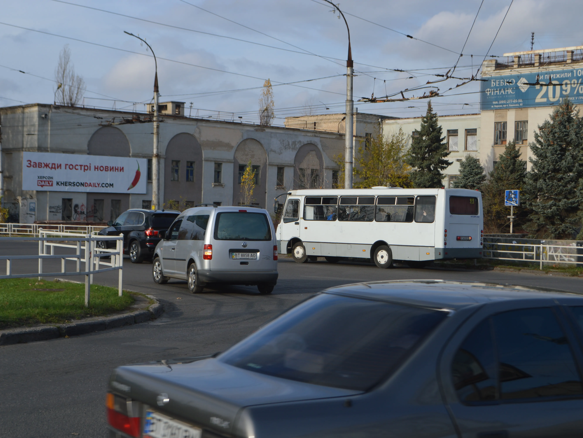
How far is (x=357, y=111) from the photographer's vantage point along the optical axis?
69318 millimetres

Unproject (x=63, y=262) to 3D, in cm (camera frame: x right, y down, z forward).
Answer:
(-451, 85, 1284)

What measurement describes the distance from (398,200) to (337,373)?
73.0 feet

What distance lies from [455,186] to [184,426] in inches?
2104

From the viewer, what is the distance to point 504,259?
25602 millimetres

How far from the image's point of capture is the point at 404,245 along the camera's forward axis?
24262 mm

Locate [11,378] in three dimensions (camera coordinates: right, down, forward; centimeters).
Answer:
(-292, 166, 677)

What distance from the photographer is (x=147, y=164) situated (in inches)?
2156

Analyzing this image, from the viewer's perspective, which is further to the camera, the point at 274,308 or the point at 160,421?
the point at 274,308

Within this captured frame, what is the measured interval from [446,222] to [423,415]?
21.5 m

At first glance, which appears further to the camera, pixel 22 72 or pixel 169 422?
pixel 22 72

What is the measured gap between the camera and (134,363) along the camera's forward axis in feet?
19.7

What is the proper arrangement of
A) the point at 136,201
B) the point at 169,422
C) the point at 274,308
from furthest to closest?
the point at 136,201 → the point at 274,308 → the point at 169,422

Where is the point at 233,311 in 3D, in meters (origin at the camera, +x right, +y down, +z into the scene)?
(-1.09, 1.73, 12.13)

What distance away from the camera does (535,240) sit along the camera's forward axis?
85.7 ft

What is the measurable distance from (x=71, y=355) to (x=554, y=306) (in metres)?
6.34

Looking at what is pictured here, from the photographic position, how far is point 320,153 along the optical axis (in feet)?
216

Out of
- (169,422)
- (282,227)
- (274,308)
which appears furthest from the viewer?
(282,227)

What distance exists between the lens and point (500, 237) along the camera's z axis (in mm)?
30917

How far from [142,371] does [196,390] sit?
0.53 m

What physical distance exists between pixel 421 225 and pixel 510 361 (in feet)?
69.9

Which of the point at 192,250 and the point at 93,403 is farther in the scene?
the point at 192,250

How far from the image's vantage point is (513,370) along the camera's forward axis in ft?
10.1
